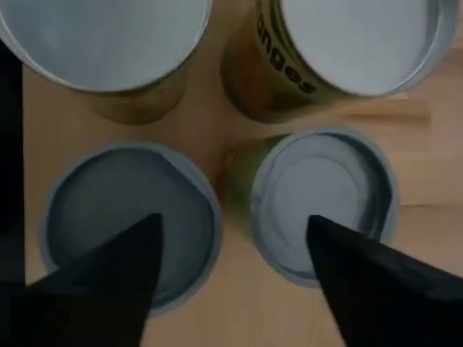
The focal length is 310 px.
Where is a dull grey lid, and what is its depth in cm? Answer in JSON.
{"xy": [323, 176], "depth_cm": 12.9}
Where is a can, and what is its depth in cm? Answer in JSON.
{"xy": [311, 58], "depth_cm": 10.4}
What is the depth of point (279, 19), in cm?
10.5
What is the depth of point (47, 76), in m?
0.093
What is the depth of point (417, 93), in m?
0.273
